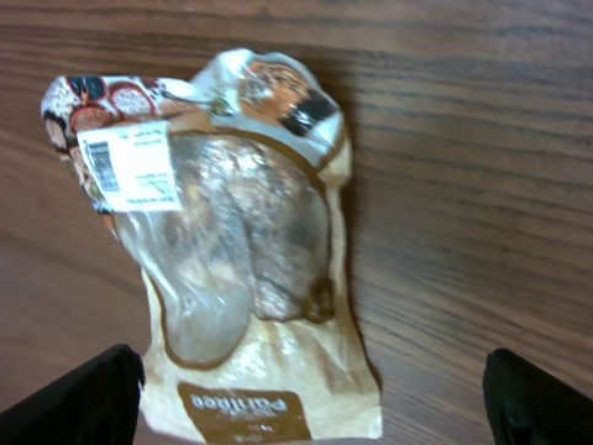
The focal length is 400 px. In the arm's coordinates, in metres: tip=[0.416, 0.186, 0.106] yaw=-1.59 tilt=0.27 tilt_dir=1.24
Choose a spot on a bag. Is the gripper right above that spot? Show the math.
Bag: at (208, 156)
Where the gripper would land: (381, 217)
Offset right in the image ≈ -0.071 m
Offset up in the image ≈ 0.032 m
Image right, in the arm's axes = (cos(yaw), sin(yaw)) = (cos(-1.59), sin(-1.59)) = (-0.019, -1.000)
Image up, in the arm's axes = (-sin(yaw), cos(yaw)) = (1.000, -0.019)
Move = offset right * image right + offset up * image up = -0.071 * (-0.019, -1.000) + 0.032 * (1.000, -0.019) = (0.033, 0.070) m
New position = tip + move = (0.416, 0.186) + (0.033, 0.070) = (0.449, 0.256) m
Length of the move = sqrt(0.033^2 + 0.070^2) = 0.077 m
Lined up (within 0.02 m)? 0.077 >= 0.02, so no
